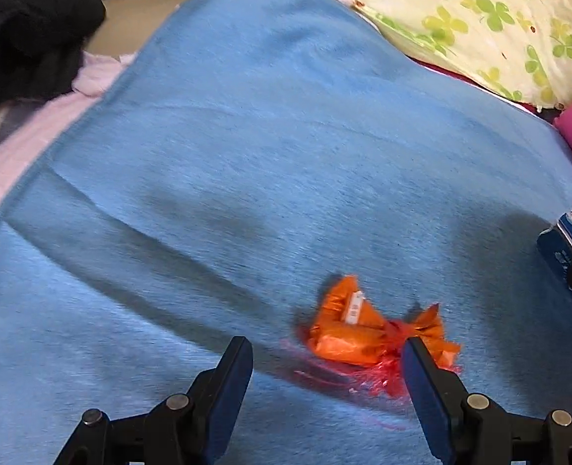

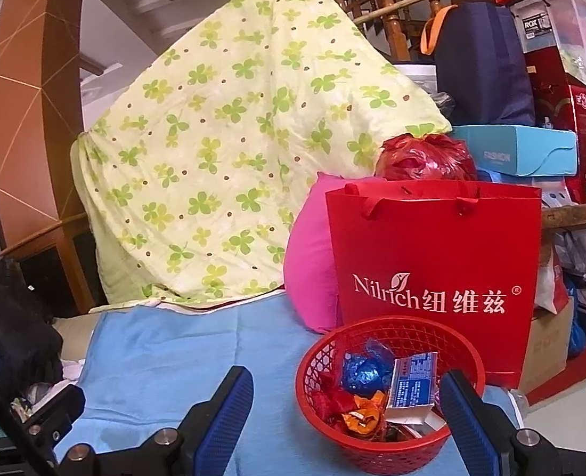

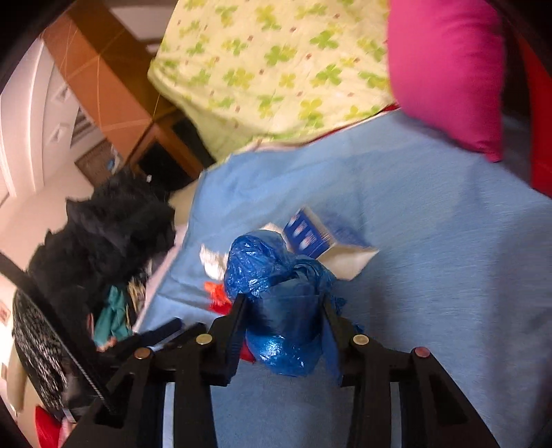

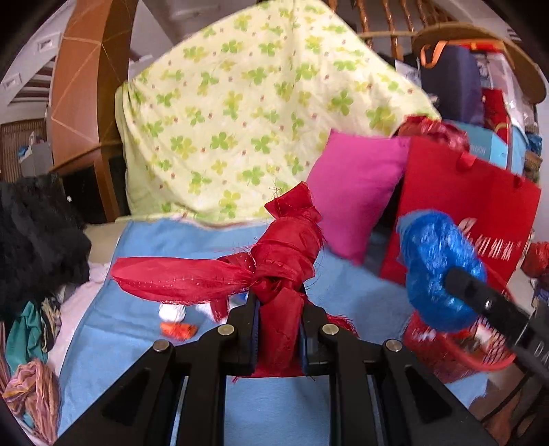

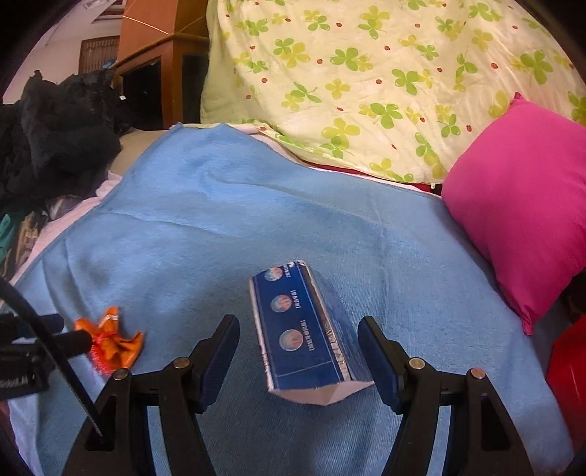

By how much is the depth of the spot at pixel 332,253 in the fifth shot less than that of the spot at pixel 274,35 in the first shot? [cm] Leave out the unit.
7.6
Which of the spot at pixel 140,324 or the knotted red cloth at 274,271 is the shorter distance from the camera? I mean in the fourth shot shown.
knotted red cloth at 274,271
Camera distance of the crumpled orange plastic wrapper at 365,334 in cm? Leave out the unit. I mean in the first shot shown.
12.6
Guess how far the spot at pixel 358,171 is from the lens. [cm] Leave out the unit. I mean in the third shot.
31.5
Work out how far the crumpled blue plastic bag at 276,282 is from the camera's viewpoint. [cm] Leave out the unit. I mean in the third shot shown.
10.6
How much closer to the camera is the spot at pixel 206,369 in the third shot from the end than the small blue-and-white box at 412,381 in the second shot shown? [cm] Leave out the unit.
29.3
